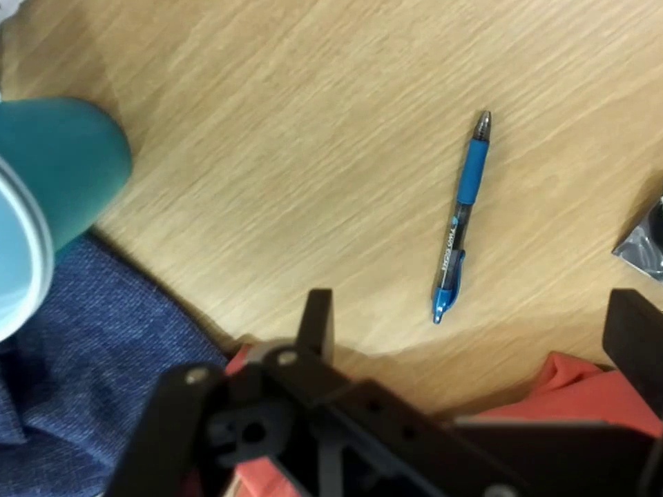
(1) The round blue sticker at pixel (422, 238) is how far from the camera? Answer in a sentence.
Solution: I don't see any round blue sticker in this image.
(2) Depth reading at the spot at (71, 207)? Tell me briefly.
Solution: Depth: 0.226 m.
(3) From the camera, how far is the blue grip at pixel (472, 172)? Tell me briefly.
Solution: 0.279 m, roughly.
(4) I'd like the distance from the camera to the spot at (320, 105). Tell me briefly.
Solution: 0.281 m from the camera.
